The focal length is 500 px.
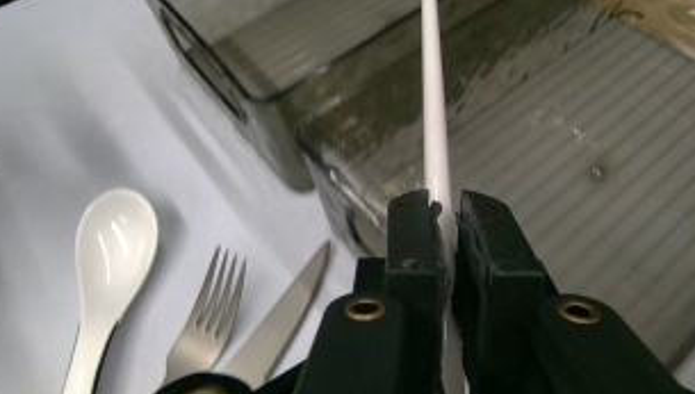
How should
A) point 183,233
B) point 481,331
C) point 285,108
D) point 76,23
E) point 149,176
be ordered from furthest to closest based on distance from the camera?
1. point 76,23
2. point 149,176
3. point 183,233
4. point 285,108
5. point 481,331

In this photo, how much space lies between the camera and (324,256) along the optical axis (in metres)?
0.250

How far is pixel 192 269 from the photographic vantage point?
10.26 inches

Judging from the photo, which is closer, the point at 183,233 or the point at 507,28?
the point at 507,28

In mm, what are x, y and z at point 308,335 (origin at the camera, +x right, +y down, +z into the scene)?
(-17, 65, 232)

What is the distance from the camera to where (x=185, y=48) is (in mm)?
300

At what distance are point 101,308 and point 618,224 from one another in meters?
0.259

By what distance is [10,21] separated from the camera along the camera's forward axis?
40.0 cm

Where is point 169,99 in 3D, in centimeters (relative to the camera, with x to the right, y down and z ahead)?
(-11.4, -6.3, 33.1)

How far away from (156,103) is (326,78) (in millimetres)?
158

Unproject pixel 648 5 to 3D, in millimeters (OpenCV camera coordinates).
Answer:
(194, -123, 300)

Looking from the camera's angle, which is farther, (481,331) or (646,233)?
(646,233)

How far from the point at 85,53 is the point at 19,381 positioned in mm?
228

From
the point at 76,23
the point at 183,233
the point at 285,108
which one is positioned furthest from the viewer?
the point at 76,23

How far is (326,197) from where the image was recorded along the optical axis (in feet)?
0.698

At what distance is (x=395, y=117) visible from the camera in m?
0.242

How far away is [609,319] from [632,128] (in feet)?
0.798

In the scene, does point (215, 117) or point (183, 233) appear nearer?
point (183, 233)

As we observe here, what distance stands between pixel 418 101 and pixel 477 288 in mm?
178

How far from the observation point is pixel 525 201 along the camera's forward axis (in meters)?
0.252

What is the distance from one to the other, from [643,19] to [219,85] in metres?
0.270

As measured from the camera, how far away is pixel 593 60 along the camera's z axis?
0.299 m

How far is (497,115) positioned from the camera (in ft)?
0.940
